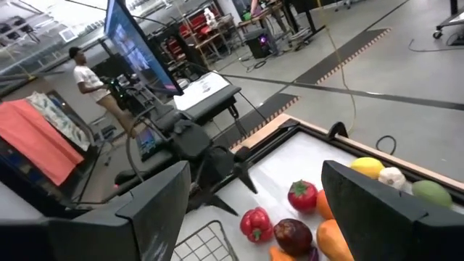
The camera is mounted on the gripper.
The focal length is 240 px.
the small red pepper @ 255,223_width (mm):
71
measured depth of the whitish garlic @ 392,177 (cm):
47.7
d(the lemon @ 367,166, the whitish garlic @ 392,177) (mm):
56
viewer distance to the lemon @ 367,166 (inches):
20.6
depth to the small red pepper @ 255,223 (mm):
529
